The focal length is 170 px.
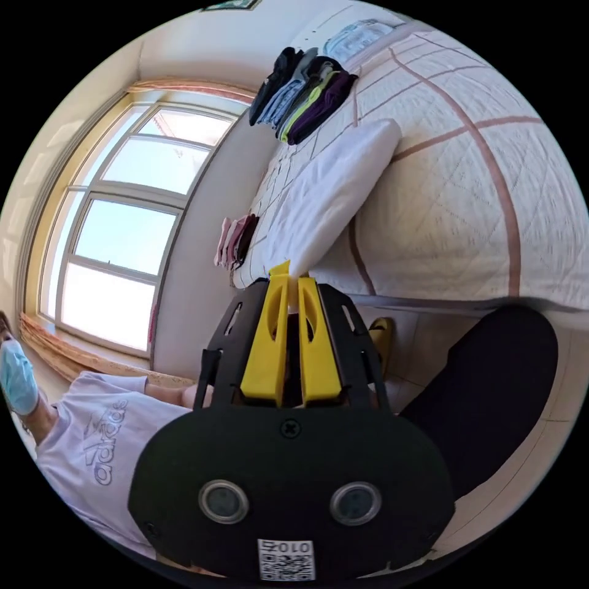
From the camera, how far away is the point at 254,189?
1171mm

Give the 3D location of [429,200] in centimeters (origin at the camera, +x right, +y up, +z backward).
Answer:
(12.4, 9.2, -11.3)

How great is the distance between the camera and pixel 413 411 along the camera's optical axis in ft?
0.46

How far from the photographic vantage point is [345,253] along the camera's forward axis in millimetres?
225

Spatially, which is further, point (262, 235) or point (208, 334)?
point (208, 334)

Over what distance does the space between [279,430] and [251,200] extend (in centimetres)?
143.4

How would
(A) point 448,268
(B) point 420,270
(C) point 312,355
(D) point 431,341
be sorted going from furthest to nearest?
1. (D) point 431,341
2. (B) point 420,270
3. (A) point 448,268
4. (C) point 312,355

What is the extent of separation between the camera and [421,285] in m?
0.15

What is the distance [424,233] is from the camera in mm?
126

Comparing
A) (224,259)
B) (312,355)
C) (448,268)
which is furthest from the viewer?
(224,259)

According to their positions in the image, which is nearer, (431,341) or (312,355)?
(312,355)

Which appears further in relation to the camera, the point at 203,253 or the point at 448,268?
the point at 203,253

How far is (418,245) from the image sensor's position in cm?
13.7

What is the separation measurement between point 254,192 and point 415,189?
1.35m

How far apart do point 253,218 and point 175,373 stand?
48.19 inches

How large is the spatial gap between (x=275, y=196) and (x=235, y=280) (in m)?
0.54

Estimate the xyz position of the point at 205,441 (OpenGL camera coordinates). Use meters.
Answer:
(-0.028, -0.044, -0.039)

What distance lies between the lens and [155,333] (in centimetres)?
100.2

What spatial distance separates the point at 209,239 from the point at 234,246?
532mm

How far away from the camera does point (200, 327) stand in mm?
1139

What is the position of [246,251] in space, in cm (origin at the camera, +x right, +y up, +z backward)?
(-22.0, 22.6, -75.3)

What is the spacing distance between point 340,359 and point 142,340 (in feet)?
5.41

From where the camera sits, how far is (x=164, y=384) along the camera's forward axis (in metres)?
0.84
